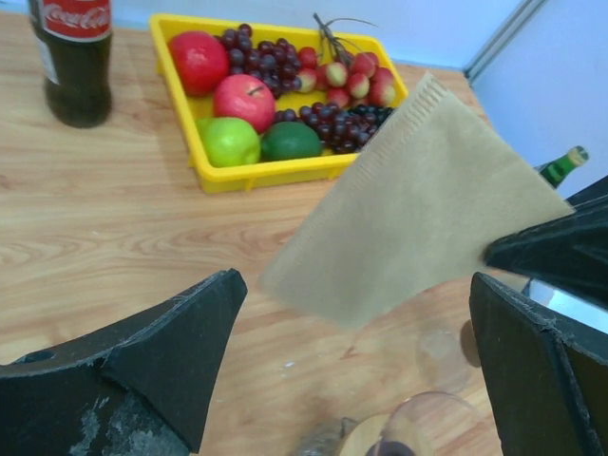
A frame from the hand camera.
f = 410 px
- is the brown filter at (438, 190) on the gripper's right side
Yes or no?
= Yes
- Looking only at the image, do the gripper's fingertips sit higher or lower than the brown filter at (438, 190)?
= Lower
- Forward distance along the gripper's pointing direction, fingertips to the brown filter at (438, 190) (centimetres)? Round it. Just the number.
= 3
